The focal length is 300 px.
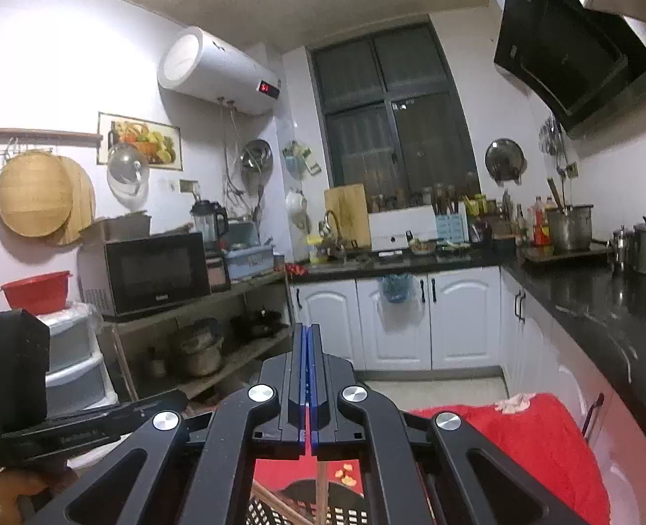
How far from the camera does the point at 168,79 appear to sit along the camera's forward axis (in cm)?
133.6

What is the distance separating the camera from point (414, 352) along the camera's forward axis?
165.6 cm

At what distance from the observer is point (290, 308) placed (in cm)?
187.0

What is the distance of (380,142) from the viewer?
2.250 metres

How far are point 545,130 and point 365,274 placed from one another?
153.4cm

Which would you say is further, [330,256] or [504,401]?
[330,256]

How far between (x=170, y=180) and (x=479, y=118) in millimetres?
2078

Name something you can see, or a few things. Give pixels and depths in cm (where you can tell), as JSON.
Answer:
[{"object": "wooden chopstick", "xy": [322, 497]}, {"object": "red cloth", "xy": [530, 448], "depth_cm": 34.7}]

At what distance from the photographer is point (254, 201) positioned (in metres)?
2.150

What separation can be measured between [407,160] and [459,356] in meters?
1.442

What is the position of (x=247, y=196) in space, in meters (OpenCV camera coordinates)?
(-0.550, -0.482, 2.131)

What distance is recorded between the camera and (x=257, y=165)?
202.9 cm

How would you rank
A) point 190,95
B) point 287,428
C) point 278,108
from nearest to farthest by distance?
point 287,428 → point 190,95 → point 278,108

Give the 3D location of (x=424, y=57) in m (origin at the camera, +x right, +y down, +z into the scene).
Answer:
(0.849, -1.647, 1.936)

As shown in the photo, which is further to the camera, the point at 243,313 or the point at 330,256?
the point at 330,256

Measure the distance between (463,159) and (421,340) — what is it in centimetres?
132.2

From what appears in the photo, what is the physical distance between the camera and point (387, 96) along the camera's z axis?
2135 mm

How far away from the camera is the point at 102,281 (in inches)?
34.11
